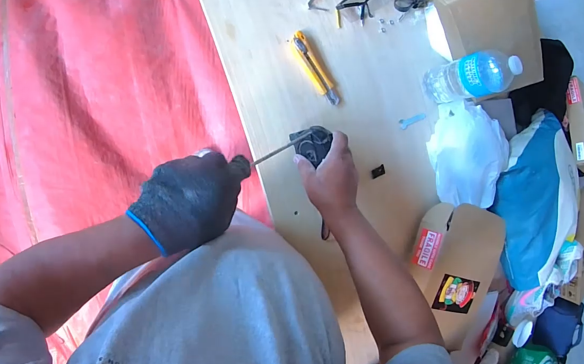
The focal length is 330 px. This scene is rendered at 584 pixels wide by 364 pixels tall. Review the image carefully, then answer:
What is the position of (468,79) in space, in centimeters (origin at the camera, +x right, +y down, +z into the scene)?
(33.9, -18.9, 52.3)

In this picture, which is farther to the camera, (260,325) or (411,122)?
(411,122)

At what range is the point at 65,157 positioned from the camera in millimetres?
1026

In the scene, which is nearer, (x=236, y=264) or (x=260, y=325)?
(x=260, y=325)

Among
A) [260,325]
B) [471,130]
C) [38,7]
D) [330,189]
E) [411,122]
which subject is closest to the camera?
[260,325]

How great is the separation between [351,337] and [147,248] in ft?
1.740

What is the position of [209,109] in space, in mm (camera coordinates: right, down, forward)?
(-325, -296, 1266)

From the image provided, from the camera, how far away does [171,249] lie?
31.4 centimetres

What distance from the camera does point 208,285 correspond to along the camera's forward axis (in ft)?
0.938

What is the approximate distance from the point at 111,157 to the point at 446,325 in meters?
1.249

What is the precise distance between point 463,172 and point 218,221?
51.3cm

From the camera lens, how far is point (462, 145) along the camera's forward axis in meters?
0.580

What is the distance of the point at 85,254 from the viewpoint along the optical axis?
0.869 ft

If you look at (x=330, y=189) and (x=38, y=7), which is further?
(x=38, y=7)

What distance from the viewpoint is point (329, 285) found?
63.0 centimetres

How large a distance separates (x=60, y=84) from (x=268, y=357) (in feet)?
4.211

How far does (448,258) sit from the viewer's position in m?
0.606

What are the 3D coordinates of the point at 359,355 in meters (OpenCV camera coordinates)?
(0.170, 0.387, 0.658)

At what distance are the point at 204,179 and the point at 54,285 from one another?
0.191 metres

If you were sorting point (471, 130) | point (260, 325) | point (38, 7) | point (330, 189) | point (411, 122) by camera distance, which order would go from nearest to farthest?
point (260, 325) → point (330, 189) → point (471, 130) → point (411, 122) → point (38, 7)

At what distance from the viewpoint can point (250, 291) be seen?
0.298 meters

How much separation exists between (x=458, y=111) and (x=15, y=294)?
0.763 meters

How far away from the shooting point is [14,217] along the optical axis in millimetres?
1003
